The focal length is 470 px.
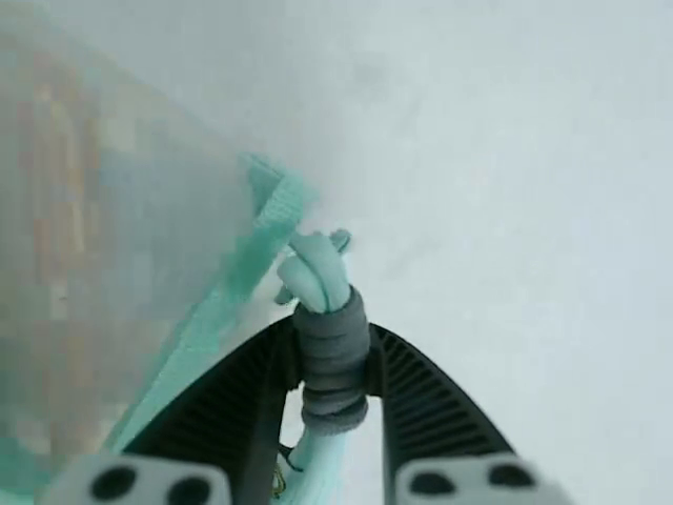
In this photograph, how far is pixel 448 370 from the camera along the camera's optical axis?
7.38 inches

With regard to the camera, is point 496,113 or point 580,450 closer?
point 496,113

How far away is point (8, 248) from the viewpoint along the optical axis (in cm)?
14.5

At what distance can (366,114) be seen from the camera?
15.5 cm

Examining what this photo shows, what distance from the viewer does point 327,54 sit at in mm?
148

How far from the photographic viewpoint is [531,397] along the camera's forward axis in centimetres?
19.9

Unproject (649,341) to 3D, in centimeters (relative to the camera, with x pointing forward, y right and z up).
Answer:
(20.4, 12.9, -3.8)

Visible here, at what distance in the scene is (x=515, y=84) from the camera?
162 millimetres

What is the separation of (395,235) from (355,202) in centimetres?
1.9

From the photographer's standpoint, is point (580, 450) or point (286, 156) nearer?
point (286, 156)

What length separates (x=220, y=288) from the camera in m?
0.16

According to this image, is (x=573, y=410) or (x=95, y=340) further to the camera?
(x=573, y=410)

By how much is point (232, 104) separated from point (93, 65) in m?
0.04

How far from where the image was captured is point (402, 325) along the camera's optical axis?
17.8cm

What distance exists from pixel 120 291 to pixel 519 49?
15.5cm

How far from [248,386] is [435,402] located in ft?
0.14

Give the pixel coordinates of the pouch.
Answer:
[268, 226]

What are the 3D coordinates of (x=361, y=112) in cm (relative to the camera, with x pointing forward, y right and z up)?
(15.5, 0.4, 4.6)
